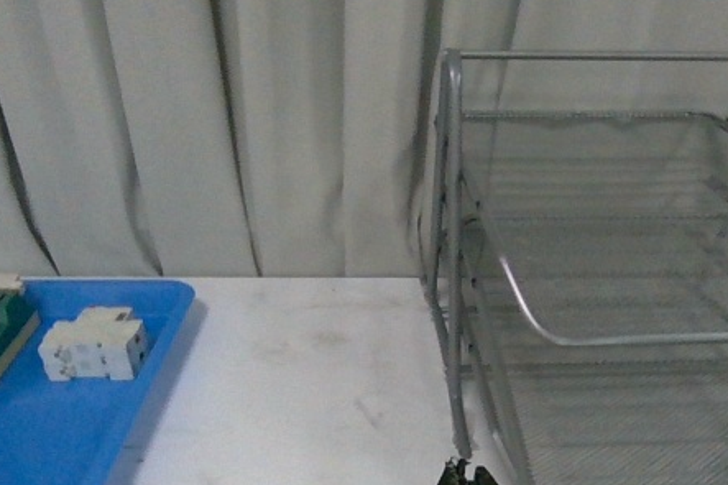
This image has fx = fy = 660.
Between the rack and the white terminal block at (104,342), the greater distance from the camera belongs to the rack.
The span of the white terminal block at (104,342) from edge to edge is 8cm.
